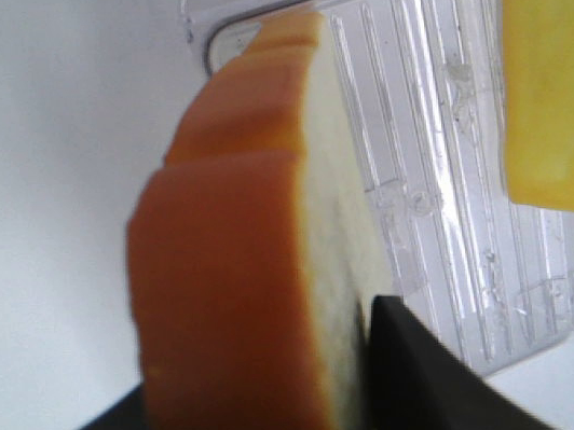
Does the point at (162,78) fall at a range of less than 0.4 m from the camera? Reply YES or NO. YES.
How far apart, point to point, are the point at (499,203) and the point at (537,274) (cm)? It's about 4 cm.
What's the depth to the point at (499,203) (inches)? 8 in or so.
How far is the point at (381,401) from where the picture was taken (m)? 0.11 m, roughly.
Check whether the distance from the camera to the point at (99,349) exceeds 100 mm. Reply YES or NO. YES.
